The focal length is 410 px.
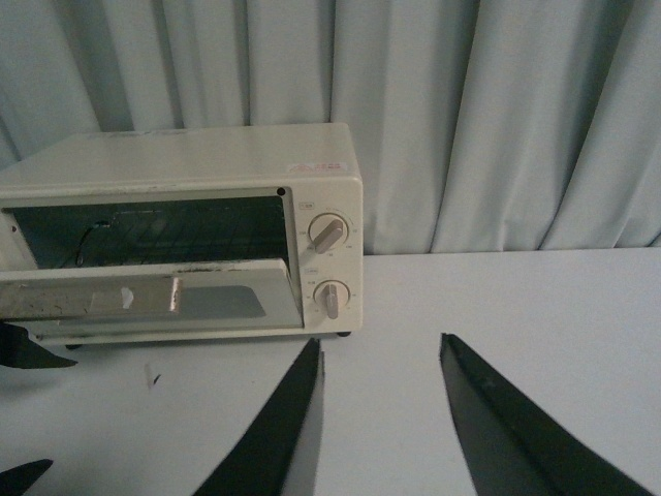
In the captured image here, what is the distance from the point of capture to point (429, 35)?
462 mm

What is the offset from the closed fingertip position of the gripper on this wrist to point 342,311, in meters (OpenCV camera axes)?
(0.004, 0.038, 0.326)

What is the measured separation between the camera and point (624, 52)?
0.454 metres

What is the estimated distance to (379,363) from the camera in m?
0.442

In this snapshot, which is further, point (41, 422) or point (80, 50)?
point (80, 50)

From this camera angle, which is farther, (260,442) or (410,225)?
(410,225)

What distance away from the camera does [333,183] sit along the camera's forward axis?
353mm

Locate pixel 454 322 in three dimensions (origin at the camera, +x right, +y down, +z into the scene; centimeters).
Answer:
(15.0, 8.5, 49.6)

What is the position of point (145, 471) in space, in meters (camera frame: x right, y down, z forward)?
(-0.157, 0.184, 0.343)

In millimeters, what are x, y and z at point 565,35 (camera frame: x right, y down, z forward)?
(263, -244, 457)

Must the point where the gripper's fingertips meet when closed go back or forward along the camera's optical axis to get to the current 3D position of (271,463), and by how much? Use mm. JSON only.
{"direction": "back", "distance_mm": 38}

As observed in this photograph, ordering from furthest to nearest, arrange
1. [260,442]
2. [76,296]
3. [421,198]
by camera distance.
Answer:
[421,198]
[76,296]
[260,442]

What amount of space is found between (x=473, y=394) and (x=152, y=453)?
36.6 centimetres

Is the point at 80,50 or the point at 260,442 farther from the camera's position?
the point at 80,50

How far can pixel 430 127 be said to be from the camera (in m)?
0.525

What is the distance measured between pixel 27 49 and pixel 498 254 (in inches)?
26.05

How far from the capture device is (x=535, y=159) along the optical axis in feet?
1.783

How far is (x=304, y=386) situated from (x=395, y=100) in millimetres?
478

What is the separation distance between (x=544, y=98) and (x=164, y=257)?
513mm

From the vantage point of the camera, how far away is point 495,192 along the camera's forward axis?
1.854 feet

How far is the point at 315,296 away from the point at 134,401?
0.681ft

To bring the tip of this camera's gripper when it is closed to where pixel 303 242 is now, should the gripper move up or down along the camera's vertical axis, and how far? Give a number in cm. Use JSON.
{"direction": "up", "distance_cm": 3.2}

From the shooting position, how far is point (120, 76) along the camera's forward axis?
491 millimetres

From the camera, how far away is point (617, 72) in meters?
0.466

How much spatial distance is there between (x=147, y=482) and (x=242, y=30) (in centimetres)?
46.2

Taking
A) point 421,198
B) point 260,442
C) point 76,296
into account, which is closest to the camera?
point 260,442

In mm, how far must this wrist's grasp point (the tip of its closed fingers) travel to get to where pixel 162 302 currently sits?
239
